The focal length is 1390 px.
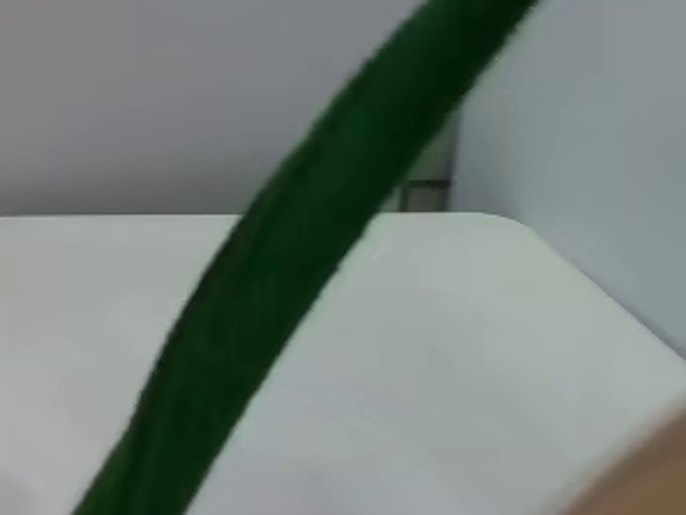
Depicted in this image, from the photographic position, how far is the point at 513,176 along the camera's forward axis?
2.782ft

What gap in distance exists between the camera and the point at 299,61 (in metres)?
0.837

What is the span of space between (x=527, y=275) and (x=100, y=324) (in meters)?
0.249

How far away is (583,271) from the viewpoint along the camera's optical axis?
2.598 ft

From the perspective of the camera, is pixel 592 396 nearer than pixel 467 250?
Yes

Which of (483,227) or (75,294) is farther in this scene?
(483,227)

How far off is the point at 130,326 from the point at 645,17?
305mm

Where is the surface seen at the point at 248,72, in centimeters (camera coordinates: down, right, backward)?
(-11.1, -5.7, -82.9)

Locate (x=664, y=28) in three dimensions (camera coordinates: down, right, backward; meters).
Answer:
(-0.115, 0.162, -0.708)

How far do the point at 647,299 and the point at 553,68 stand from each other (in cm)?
15.0

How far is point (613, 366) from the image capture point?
2.254 feet

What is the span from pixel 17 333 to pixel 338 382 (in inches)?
5.86

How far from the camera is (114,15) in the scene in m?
0.790

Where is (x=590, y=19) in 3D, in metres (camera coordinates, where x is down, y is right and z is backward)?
(-0.130, 0.135, -0.764)

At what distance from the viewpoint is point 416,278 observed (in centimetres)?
75.3

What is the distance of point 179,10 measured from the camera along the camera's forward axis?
801 millimetres

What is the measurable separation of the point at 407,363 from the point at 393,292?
0.079 metres

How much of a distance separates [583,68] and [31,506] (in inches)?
16.09

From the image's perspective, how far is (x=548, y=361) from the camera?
0.681 m

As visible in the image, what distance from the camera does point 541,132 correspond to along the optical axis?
817 millimetres
